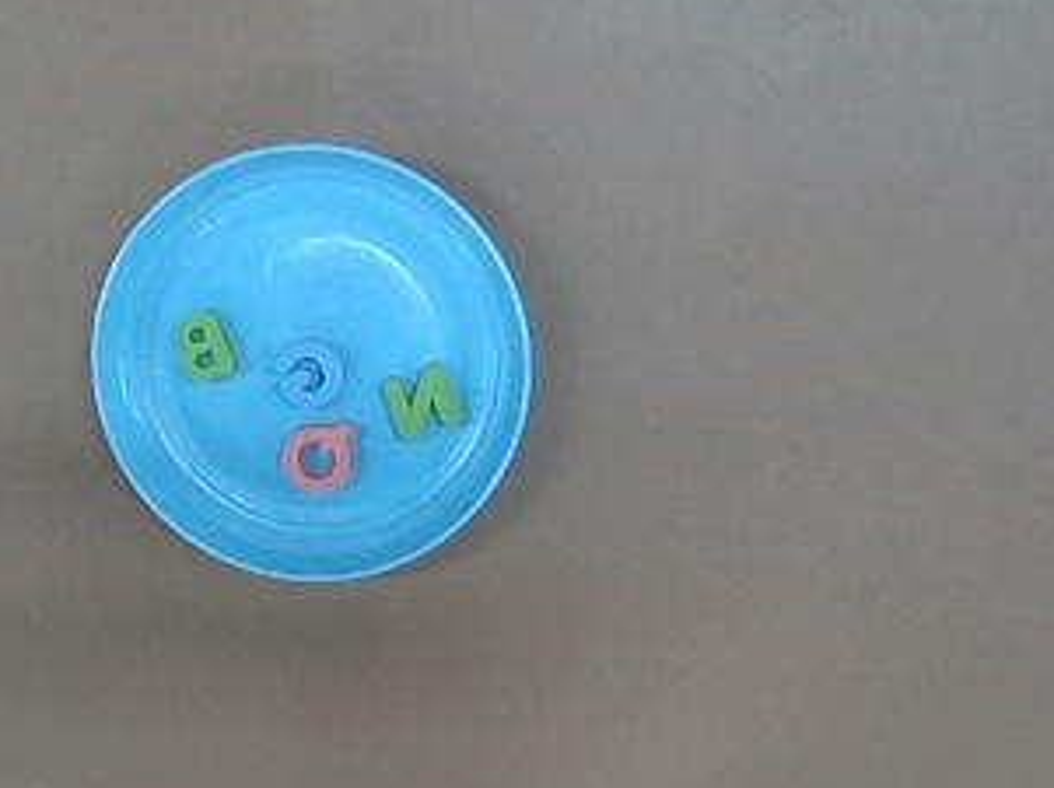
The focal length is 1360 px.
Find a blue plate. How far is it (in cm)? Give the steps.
Location: (313, 355)
Endpoints: (92, 362), (530, 362)
Size in pixels = 530 - 92 = 438 px
Physical size ≈ 19.7 cm
Depth = focal length * physical size / size in pixels = 1360 * 19.7 / 438 = 61.2 cm
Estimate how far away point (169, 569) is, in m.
0.655
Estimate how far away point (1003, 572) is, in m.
0.635
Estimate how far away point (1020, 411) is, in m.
0.621
